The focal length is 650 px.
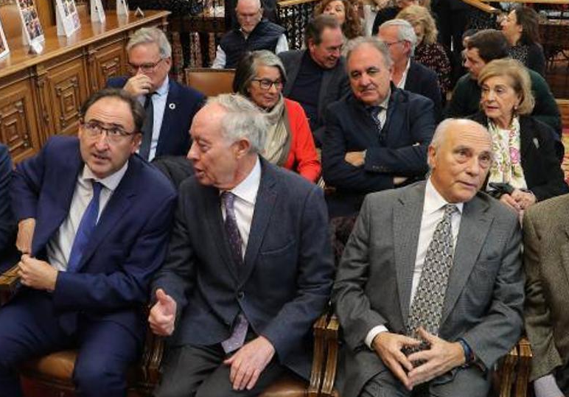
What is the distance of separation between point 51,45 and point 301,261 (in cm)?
370

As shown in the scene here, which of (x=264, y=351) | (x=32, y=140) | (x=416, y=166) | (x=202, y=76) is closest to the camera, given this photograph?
(x=264, y=351)

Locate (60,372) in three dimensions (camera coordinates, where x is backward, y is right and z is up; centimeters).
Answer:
(-203, -69, -54)

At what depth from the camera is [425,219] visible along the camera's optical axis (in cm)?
197

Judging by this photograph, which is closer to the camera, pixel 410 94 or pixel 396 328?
pixel 396 328

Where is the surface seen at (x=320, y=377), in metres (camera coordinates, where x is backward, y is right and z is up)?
(-1.94, 0.11, -0.53)

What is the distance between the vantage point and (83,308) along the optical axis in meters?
2.05

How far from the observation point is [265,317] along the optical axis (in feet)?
6.64

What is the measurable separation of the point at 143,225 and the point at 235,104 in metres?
0.48

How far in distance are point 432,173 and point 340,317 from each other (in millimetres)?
520

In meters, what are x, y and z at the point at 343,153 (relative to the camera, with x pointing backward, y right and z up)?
(-2.77, 0.25, 0.19)

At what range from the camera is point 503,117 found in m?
2.73

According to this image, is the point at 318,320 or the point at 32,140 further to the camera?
the point at 32,140

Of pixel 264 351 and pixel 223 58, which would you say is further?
pixel 223 58

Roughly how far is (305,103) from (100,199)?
1630mm

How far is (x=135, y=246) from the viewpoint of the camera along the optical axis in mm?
2085

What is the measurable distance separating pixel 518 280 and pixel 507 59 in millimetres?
1217

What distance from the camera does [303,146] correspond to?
9.65 feet

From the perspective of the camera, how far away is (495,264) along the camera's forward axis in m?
1.91

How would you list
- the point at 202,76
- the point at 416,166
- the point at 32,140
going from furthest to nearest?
the point at 32,140 → the point at 202,76 → the point at 416,166

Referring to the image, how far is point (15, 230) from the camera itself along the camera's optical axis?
2383mm

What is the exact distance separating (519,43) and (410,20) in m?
0.68

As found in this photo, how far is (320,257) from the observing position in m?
2.02
